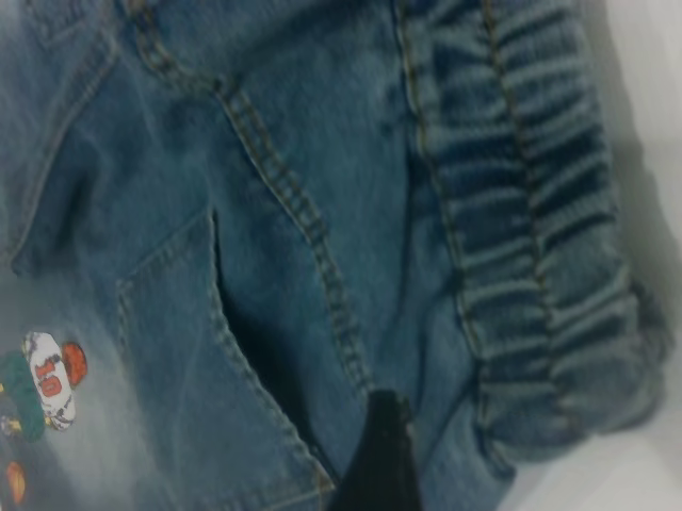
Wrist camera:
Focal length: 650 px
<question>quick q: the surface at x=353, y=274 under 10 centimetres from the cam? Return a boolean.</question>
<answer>false</answer>
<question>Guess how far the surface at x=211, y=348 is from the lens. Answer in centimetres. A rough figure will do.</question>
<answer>24 centimetres</answer>
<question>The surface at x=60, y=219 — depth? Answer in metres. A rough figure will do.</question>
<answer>0.30 metres</answer>
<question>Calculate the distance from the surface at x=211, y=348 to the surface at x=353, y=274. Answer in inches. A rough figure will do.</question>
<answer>3 inches</answer>
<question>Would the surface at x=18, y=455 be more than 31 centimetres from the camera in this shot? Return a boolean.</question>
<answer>true</answer>
